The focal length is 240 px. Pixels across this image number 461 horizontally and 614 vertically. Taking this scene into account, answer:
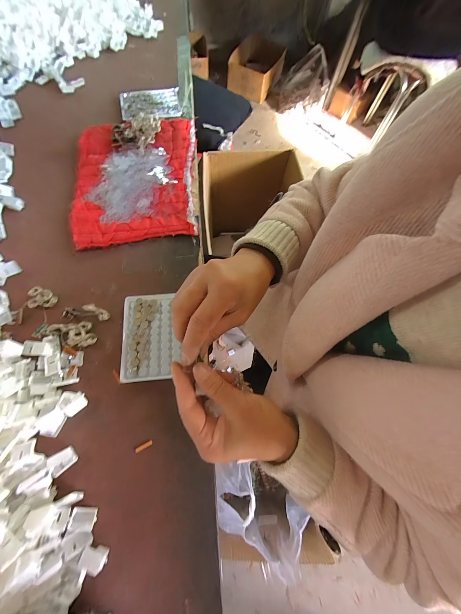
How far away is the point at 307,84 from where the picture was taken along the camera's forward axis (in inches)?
61.71

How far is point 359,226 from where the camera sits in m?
0.213

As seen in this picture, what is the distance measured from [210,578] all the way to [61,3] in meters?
1.202

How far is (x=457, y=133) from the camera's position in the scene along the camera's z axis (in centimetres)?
15.7

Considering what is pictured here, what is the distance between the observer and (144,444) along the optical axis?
0.309m

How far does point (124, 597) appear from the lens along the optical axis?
255mm

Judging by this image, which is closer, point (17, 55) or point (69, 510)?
point (69, 510)

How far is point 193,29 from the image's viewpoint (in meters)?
1.657

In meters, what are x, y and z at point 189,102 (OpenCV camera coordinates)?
(-0.096, -0.475, 0.549)

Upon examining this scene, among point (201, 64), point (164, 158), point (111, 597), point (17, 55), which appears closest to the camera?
point (111, 597)

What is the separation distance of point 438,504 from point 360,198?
0.758ft

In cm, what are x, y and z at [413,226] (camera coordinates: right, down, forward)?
(14.8, -6.6, 19.2)

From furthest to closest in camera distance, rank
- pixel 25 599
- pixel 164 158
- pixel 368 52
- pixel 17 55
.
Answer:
pixel 368 52 > pixel 17 55 > pixel 164 158 > pixel 25 599

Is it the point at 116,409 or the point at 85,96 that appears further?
the point at 85,96

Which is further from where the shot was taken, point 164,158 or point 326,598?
point 326,598

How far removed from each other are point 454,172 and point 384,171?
1.71 inches

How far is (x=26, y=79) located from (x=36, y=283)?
0.553 m

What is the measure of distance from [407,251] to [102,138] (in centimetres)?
59.4

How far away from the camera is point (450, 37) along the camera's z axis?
1.045 meters

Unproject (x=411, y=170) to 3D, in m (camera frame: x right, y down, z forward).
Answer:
(0.134, -0.102, 0.175)

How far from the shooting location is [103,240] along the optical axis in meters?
0.405

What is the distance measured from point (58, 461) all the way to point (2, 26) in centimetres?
90.1

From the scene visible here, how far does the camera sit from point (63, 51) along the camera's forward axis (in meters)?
0.595
